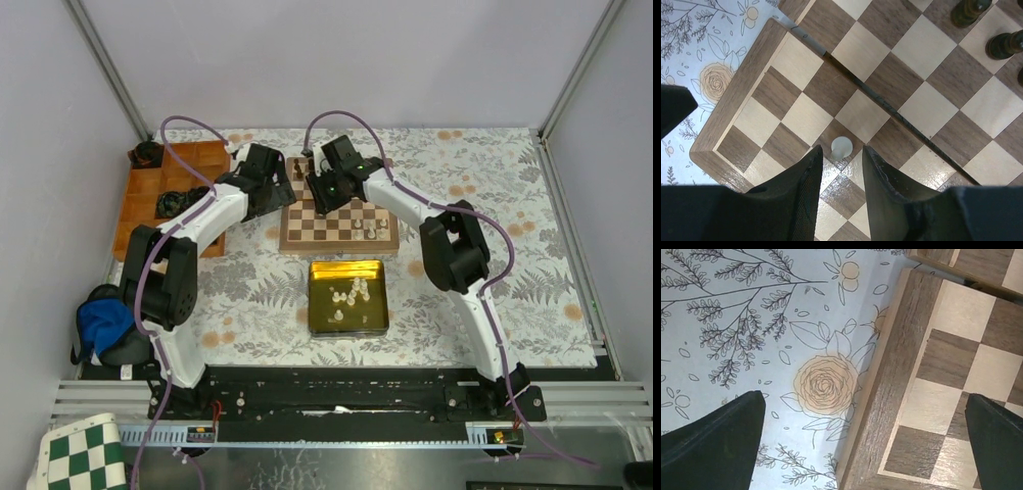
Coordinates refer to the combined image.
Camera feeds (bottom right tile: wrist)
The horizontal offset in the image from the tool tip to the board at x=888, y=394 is 1.1 centimetres to the right.
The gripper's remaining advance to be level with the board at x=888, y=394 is 3.6 centimetres.
